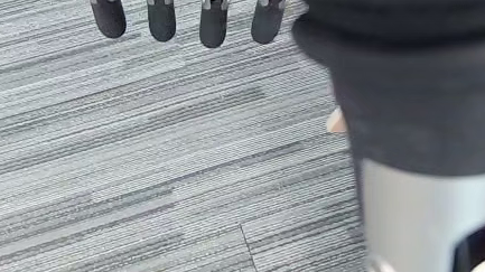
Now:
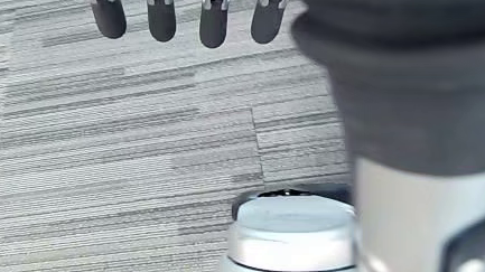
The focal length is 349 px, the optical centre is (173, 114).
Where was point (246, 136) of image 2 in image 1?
[243, 261]
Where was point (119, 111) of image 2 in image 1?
[91, 250]
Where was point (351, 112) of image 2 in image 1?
on the gripper
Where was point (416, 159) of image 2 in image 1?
on the gripper
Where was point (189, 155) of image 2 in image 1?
out of view
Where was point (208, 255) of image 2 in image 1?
out of view
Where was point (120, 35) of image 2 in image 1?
on the gripper
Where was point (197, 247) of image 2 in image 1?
out of view
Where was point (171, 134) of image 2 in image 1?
out of view
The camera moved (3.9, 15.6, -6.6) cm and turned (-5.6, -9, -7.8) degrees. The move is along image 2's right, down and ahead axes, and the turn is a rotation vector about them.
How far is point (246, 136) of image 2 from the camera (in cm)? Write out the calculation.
Match in image 1: (243, 261)
Lens distortion: small
Corrected for the turn = (243, 261) rotated by (5.6, 9, 7.8) degrees = (280, 239)
Parallax in y = 239 - 136 = 103 px
Pixels from centre = 239 - 114 = 125 px
Depth = (focal length * move down - pixels from centre * move ahead) / parallax = (349 * 15.6 - 125 * (-6.6)) / 103 = (5444.4 - (-825)) / 103 = 6269.4 / 103 = 60.9 cm
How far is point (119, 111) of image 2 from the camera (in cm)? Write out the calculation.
Match in image 1: (91, 250)
Lens distortion: small
Corrected for the turn = (91, 250) rotated by (5.6, 9, 7.8) degrees = (134, 201)
Parallax in y = 201 - 111 = 90 px
Pixels from centre = 201 - 114 = 87 px
Depth = (focal length * move down - pixels from centre * move ahead) / parallax = (349 * 15.6 - 87 * (-6.6)) / 90 = (5444.4 - (-574.2)) / 90 = 6018.6 / 90 = 66.9 cm
